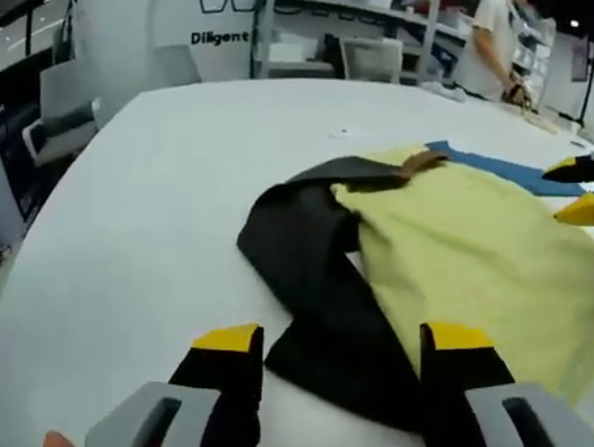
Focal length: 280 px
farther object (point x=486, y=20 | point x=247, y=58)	Point x=247, y=58.
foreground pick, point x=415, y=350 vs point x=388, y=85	Point x=415, y=350.
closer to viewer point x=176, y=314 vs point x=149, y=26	Point x=176, y=314.
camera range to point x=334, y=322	0.152 m.
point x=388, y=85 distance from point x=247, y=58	1.730 m.
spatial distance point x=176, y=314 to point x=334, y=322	0.104 m.
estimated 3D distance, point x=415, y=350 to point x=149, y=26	2.519 m.
